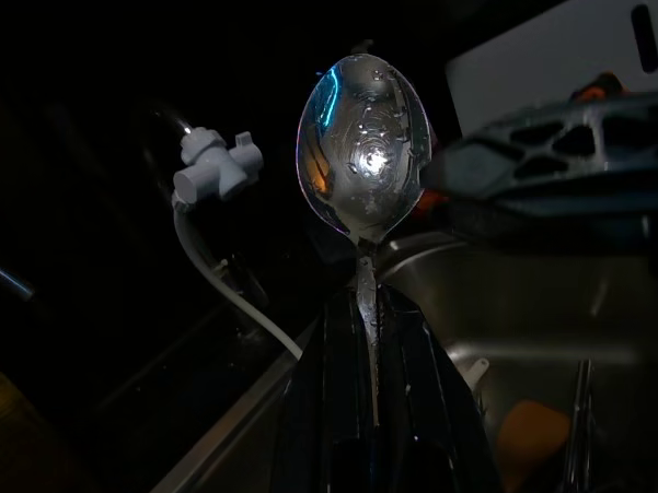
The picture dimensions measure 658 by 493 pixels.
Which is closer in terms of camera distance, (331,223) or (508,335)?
(331,223)

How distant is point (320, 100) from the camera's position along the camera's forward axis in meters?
0.130

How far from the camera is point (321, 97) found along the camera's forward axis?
13.0cm

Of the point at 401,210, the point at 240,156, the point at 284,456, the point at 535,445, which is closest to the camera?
the point at 284,456

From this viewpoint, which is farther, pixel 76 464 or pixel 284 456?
pixel 76 464

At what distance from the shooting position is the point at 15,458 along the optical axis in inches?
15.11

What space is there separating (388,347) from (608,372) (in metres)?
0.588

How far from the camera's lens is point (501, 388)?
60.8 cm

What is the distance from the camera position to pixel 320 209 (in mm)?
126

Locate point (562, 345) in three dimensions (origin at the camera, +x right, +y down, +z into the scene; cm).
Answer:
(32.2, 13.8, 59.5)

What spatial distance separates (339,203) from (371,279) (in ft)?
0.077

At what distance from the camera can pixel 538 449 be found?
0.499 meters

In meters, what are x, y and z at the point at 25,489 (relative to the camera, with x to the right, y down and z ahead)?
(-0.270, 0.216, 0.385)

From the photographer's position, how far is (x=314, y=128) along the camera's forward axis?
130mm

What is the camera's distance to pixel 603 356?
55.7 centimetres

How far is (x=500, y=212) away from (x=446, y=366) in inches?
2.10

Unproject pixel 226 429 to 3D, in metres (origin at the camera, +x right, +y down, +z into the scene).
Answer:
(-0.110, 0.195, 0.463)

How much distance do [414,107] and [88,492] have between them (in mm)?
471

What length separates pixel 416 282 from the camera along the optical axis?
2.193ft

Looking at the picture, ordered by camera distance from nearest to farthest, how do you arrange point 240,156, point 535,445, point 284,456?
point 284,456 → point 240,156 → point 535,445

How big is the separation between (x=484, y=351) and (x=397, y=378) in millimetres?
645

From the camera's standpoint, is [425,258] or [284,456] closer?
[284,456]

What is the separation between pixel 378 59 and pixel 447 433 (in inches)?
4.09
